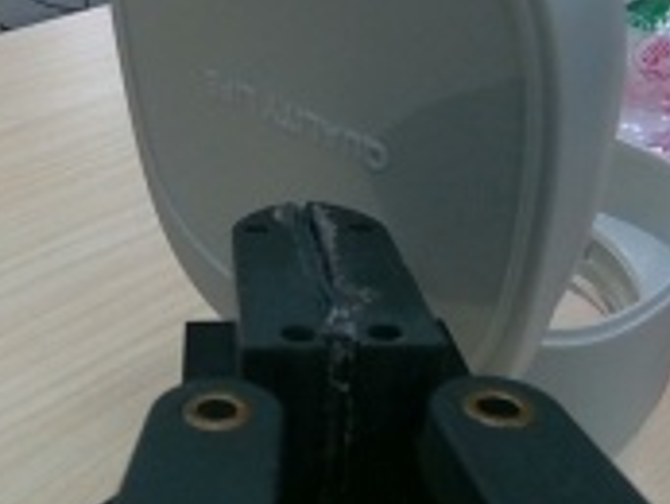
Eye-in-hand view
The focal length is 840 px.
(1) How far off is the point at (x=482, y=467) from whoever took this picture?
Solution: From the lens, the point at (x=482, y=467) is about 68 millimeters away.
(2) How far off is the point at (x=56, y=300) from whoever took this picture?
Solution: From the lens, the point at (x=56, y=300) is about 293 millimeters away.
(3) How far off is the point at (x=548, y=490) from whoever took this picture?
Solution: From the lens, the point at (x=548, y=490) is about 65 millimeters away.
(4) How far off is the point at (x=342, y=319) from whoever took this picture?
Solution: From the lens, the point at (x=342, y=319) is about 88 millimeters away.
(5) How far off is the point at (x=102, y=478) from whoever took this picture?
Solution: From the lens, the point at (x=102, y=478) is about 234 millimeters away.
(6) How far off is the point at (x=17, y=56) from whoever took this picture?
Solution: From the lens, the point at (x=17, y=56) is about 468 millimeters away.
